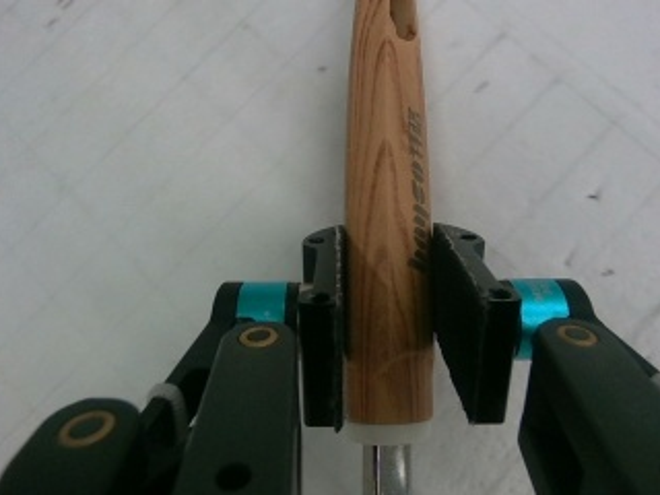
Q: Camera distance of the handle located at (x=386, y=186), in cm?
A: The depth is 9.4 centimeters.
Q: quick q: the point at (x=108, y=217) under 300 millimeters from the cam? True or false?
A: true
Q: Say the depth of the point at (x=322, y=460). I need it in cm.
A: About 11.5 centimeters from the camera.
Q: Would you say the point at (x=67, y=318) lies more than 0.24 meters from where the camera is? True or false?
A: false
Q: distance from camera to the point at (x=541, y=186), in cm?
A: Depth: 11.9 centimeters.
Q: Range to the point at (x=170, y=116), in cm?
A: Close to 13.2 centimeters.
